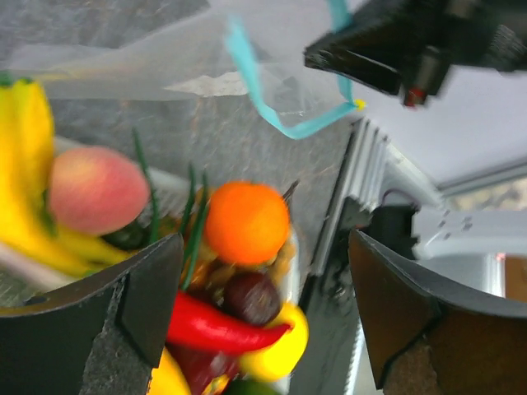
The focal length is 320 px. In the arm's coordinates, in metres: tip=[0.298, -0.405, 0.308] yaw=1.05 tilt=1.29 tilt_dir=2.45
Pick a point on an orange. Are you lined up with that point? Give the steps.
Orange: at (248, 223)
Where the gripper would land if lowered straight down: (141, 289)
Gap right in the picture ≈ 0.040 m
Gap up in the picture ≈ 0.038 m
Picture right, in the arm's axes = (cos(yaw), sin(yaw)) = (cos(1.05), sin(1.05)) = (0.498, 0.867)
Picture up, in the arm's axes = (-sin(yaw), cos(yaw)) = (-0.867, 0.498)
Move = gap right × picture right + gap up × picture up = 0.040 × (0.498, 0.867) + 0.038 × (-0.867, 0.498) = (-0.013, 0.054) m
Target = tip + move = (0.298, -0.405) + (-0.013, 0.054) = (0.285, -0.351) m
Distance to move = √((-0.013)² + 0.054²) = 0.056 m
Lined up (within 0.02 m)? 0.056 ≥ 0.02, so no
